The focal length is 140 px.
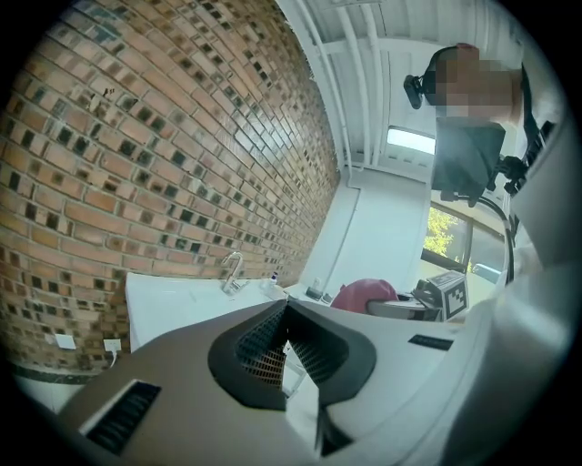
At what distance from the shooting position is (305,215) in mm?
1390

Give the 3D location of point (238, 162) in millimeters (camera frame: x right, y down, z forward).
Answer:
(-238, -326, 596)

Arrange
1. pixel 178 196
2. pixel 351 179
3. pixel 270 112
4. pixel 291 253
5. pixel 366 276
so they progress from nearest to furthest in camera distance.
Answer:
pixel 178 196 < pixel 270 112 < pixel 291 253 < pixel 366 276 < pixel 351 179

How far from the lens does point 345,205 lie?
76.92 inches

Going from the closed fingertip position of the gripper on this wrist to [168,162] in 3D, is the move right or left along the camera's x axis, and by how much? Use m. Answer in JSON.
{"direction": "left", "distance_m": 0.425}

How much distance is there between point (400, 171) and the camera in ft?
5.372

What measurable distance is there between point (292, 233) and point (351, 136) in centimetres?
170.4

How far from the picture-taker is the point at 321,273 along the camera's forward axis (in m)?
1.840

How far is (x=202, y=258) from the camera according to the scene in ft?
1.972

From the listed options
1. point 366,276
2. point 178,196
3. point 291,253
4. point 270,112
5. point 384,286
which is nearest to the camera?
point 384,286

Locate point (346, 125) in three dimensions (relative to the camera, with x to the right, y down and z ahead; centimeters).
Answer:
(79.3, -143.3, 150.8)

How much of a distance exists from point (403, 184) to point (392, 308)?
7.682 feet

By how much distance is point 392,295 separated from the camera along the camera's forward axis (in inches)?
8.00

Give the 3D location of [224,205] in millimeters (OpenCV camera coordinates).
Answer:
(-308, -121, 615)

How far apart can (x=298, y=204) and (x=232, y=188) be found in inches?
27.15

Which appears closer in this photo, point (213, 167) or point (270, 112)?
point (213, 167)

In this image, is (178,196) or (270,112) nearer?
(178,196)

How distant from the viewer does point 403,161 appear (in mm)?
1641

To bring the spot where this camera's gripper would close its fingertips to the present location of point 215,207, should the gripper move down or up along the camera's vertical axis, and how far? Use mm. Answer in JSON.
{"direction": "up", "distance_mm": 160}

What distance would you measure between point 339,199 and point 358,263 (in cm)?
98.0

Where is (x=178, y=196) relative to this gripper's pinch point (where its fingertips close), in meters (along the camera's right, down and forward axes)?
(-0.424, -0.184, 0.320)

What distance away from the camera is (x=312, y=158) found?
1146mm

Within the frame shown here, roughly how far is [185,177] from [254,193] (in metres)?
0.374

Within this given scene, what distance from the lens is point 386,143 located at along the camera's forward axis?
150.7cm

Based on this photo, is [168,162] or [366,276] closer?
[168,162]

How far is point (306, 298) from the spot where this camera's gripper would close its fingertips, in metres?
1.429

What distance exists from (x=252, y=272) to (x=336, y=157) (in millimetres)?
1734
